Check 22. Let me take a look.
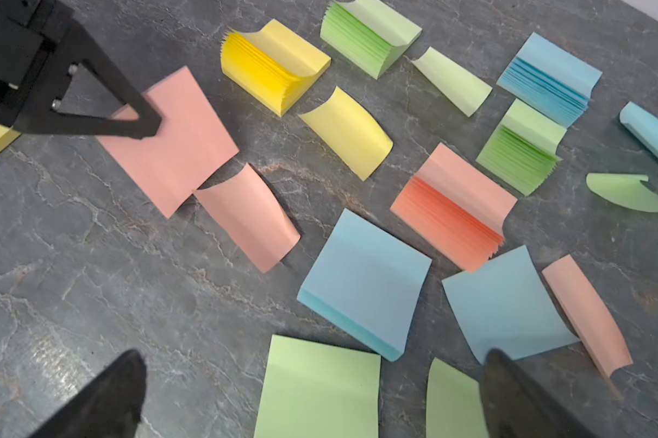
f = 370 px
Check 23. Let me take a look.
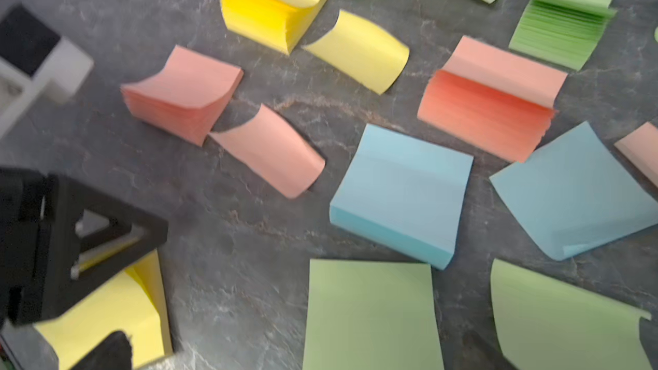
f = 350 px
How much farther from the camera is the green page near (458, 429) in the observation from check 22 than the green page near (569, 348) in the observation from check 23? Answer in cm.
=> 4.9 cm
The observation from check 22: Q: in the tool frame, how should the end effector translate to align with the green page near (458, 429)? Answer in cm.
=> 9.9 cm to the right, then 16.9 cm down
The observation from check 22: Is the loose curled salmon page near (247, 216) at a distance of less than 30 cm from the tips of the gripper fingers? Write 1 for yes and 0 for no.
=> 1
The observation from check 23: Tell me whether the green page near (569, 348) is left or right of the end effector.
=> right
